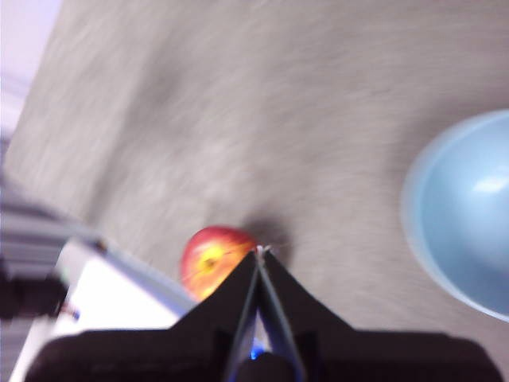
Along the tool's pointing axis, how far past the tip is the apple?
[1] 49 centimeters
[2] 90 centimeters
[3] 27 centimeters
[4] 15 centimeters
4
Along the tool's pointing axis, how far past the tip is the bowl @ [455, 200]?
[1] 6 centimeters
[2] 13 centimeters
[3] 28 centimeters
2
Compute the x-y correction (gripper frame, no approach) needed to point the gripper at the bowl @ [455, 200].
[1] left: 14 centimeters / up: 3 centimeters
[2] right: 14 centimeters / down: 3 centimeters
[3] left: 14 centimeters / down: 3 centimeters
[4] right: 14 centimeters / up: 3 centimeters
2
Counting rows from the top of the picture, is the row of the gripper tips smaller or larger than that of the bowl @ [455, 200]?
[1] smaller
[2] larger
2
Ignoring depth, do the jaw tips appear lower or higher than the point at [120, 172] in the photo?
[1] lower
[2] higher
1
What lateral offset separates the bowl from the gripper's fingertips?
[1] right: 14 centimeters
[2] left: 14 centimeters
1
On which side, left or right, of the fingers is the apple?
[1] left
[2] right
1
